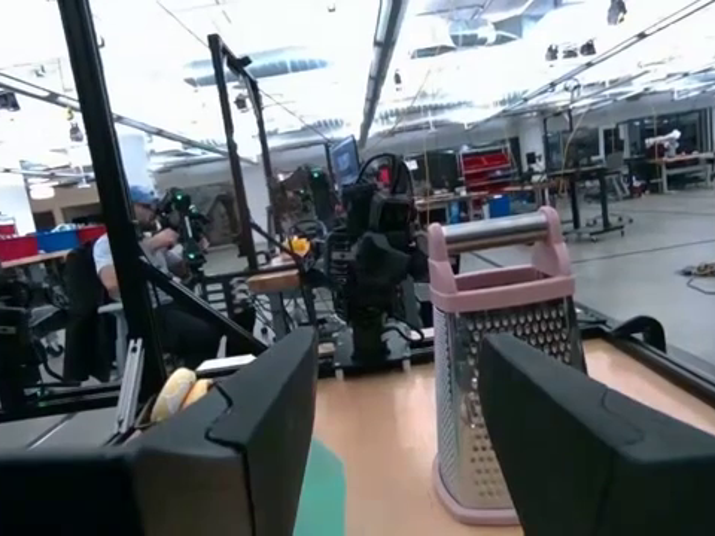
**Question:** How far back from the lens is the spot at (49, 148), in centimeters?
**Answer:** 483.2 centimeters

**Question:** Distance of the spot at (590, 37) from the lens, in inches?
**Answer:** 205.1 inches

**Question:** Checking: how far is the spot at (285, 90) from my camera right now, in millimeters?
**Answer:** 4963 millimeters

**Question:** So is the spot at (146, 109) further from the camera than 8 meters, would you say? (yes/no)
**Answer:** No

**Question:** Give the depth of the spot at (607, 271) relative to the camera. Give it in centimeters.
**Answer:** 449.0 centimeters

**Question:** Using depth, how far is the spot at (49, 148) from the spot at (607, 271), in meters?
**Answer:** 5.583 meters

